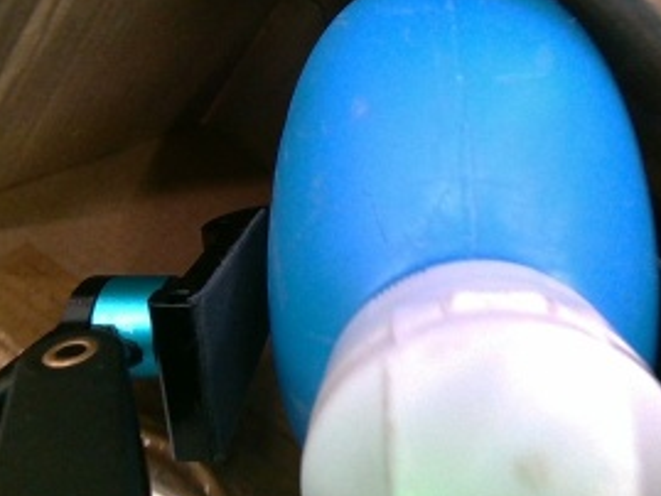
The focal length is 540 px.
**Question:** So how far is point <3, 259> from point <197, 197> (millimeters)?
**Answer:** 72

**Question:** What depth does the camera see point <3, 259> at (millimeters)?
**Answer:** 97

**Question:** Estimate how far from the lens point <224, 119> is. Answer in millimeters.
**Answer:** 226

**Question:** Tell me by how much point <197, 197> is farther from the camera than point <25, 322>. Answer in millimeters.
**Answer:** 77

